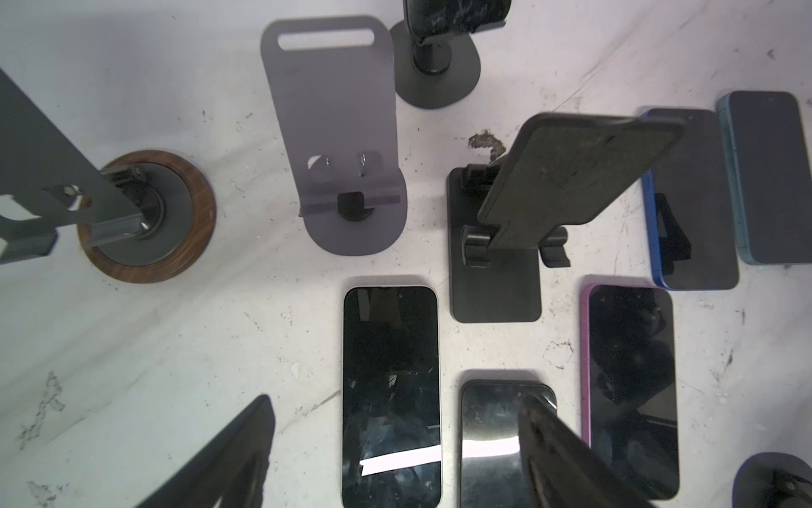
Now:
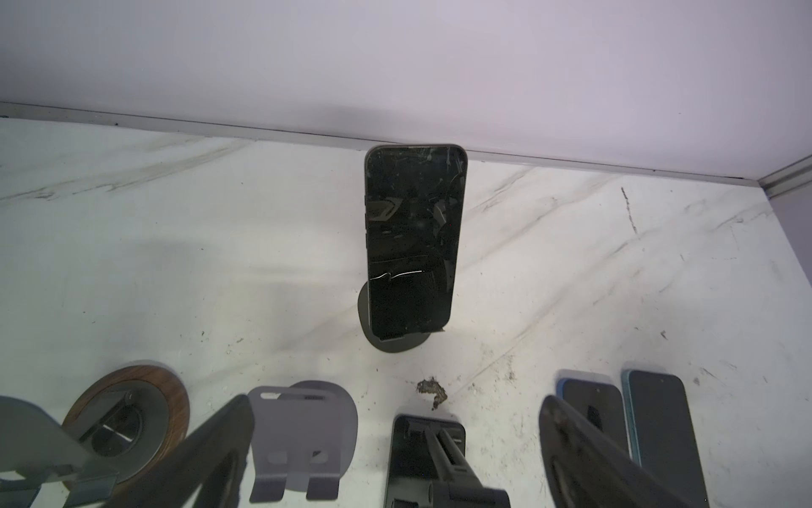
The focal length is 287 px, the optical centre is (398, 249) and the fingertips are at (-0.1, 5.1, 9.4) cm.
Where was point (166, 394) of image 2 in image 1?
[180, 173]
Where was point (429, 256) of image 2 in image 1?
out of view
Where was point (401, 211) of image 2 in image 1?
out of view
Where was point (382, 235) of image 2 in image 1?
out of view
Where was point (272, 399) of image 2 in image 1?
[291, 49]
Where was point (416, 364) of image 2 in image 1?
[464, 118]
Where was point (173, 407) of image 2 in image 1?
[192, 186]
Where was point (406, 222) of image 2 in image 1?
out of view
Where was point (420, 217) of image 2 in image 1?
out of view
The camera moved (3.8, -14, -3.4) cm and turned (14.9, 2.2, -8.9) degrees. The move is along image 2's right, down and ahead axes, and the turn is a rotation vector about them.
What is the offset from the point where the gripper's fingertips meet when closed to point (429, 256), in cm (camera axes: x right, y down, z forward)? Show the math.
Match in image 1: out of view, so can't triangulate
Depth by eye ≈ 22.1 cm
Right of the camera = (x - centre x) × depth / focal length = (429 - 398) × 22.1 / 287 = 2.4 cm
Down from the camera = (y - centre y) × depth / focal length = (256 - 249) × 22.1 / 287 = 0.5 cm
Offset = (right, down, depth) - fingertips = (2.4, 0.5, 22.1) - (-0.1, 5.1, 9.4) = (2.5, -4.6, 12.7) cm
Between the fingers? no
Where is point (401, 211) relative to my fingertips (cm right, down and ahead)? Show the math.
Match in image 1: out of view, so can't triangulate
Depth by eye ≈ 20.1 cm
Right of the camera ≈ 0.2 cm
Down from the camera ≈ -2.5 cm
Offset = (right, down, depth) - fingertips = (0.2, -2.5, 20.1) - (-0.1, 5.1, 9.4) = (0.3, -7.6, 10.7) cm
Between the fingers? no
